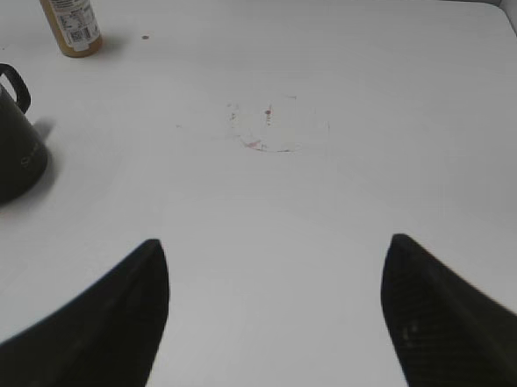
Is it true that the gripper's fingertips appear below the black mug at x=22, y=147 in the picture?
Yes.

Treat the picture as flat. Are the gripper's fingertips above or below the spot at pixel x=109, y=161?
Below.

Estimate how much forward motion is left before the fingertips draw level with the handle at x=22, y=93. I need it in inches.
Approx. 13.1 in.

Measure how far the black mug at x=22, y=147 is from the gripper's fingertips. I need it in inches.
Approx. 13.3 in.

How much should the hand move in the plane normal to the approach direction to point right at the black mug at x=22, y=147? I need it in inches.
Left: 8.4 in, then down: 2.1 in.

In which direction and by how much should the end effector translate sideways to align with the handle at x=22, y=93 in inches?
Left: 9.7 in.

